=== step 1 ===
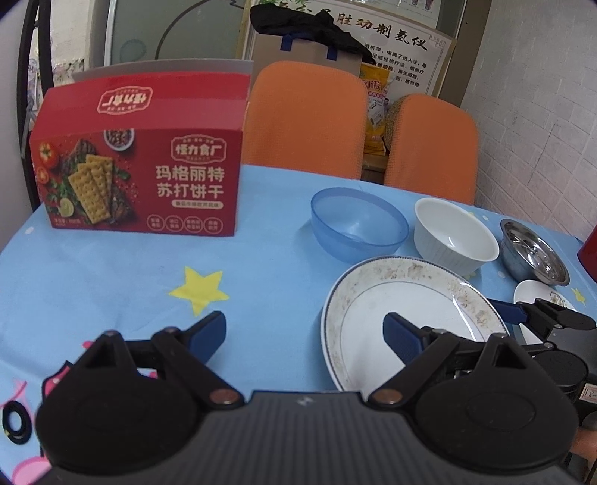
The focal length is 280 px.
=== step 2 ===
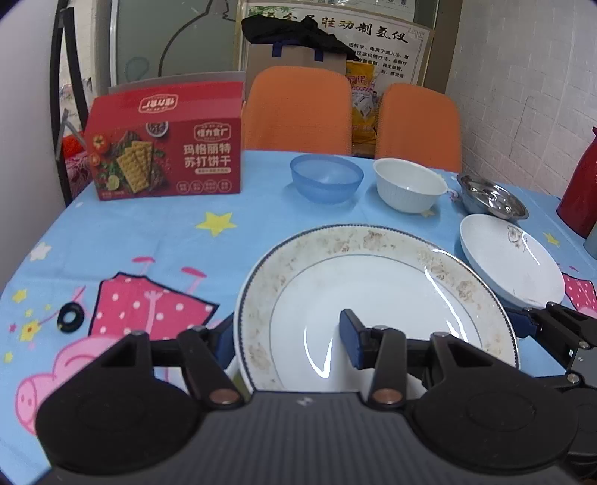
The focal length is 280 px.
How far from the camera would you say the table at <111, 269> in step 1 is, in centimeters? 20.2
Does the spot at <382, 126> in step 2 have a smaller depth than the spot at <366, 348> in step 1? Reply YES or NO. NO
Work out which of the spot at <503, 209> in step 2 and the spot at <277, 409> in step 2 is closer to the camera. spot at <277, 409> in step 2
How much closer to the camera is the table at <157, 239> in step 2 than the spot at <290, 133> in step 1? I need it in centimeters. 46.7
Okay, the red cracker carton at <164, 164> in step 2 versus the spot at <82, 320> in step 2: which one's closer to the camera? spot at <82, 320> in step 2
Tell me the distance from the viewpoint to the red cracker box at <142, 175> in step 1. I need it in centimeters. 20.6
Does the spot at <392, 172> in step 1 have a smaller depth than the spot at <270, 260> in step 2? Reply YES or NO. NO
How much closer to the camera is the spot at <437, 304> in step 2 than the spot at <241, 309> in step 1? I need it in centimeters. 2.7
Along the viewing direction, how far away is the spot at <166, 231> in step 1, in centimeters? 24.9
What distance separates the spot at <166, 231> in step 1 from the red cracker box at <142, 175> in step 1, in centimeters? 6.5
